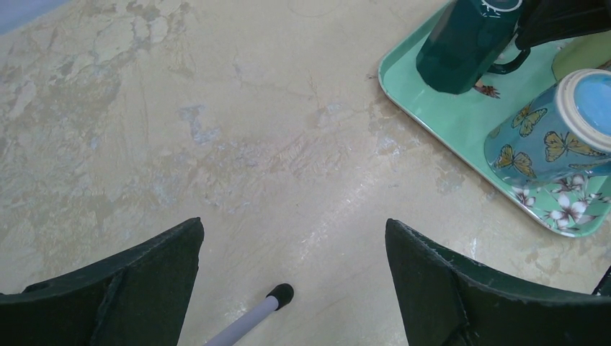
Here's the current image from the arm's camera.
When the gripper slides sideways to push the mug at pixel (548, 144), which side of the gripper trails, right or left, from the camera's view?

Left.

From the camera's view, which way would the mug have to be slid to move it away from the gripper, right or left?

Right.

